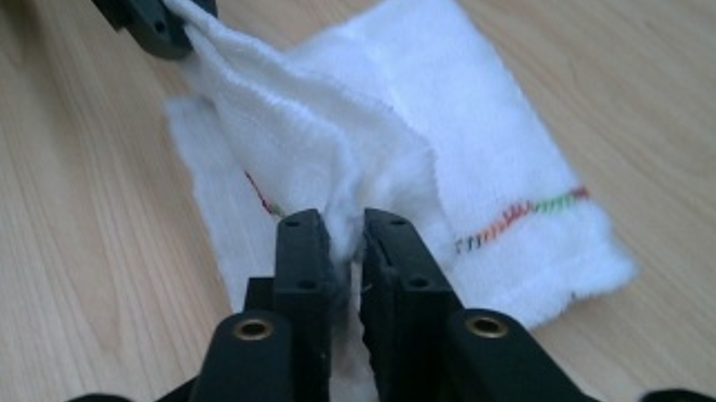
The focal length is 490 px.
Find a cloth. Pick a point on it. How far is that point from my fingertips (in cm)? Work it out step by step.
Where the fingertips would meet: pixel (339, 243), depth ~ 11.2 cm
Cloth: pixel (383, 121), depth ~ 12.0 cm
Ahead = object depth - fingertip depth = 12.0 - 11.2 = 0.8 cm
Right of the fingertips ~ 1.2 cm
Down from the fingertips ~ -3.0 cm
Straight-line distance = sqrt(ahead**2 + right**2 + down**2) = sqrt(0.8**2 + 1.2**2 + (-3.0)**2) = 3.3 cm
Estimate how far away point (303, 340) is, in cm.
7.3
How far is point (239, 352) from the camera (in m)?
0.063
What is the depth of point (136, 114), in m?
0.201
